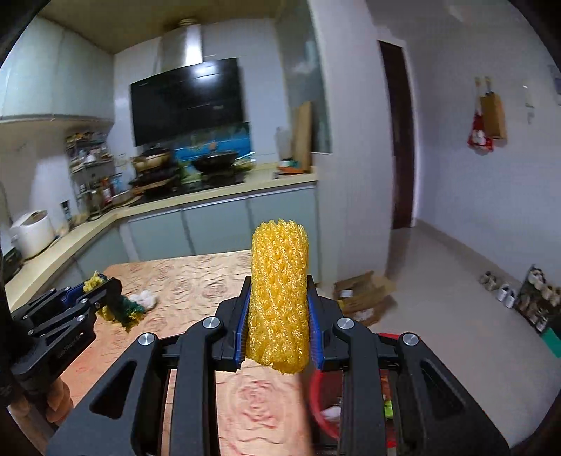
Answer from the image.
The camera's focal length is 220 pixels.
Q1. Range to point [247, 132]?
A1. 59 inches

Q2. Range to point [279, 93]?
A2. 56 inches

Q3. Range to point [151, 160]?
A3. 43 inches

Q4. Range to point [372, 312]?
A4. 40 inches

